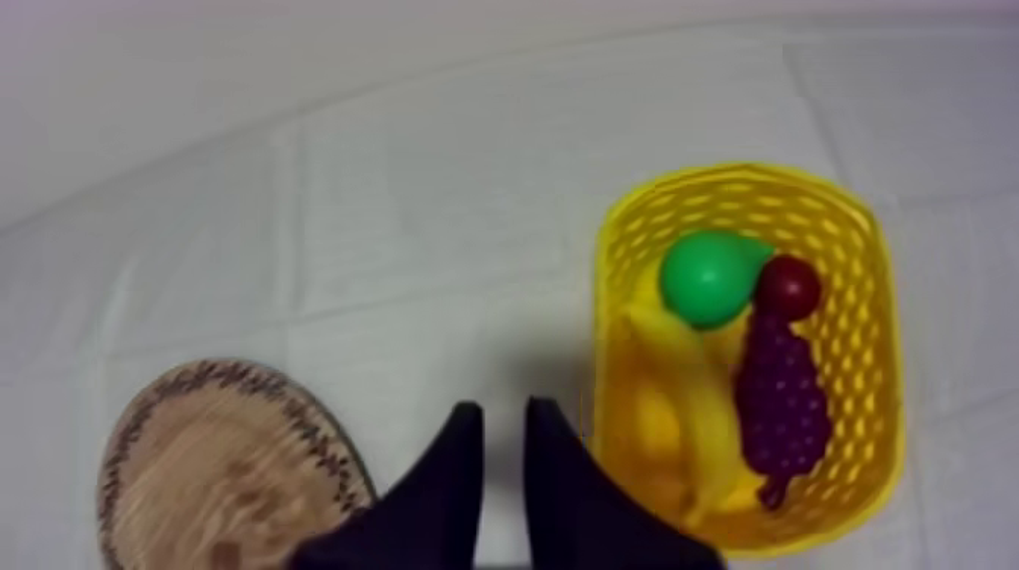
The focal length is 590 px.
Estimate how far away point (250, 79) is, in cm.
47.5
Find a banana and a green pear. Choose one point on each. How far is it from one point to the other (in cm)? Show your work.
Banana: pixel (711, 413), depth ≈ 37.5 cm
Green pear: pixel (708, 276), depth ≈ 36.6 cm
Offset across the image ≈ 9.1 cm
Depth offset = 37.5 − 36.6 = 0.9 cm
Distance = √(offset across the image² + depth offset²) = √(9.1² + 0.9²) = 9.1 cm
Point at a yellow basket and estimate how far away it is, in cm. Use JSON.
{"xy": [869, 303], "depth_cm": 32.7}
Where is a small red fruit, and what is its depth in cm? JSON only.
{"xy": [787, 285], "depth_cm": 36.5}
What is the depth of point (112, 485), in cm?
42.5
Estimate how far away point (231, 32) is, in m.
0.417
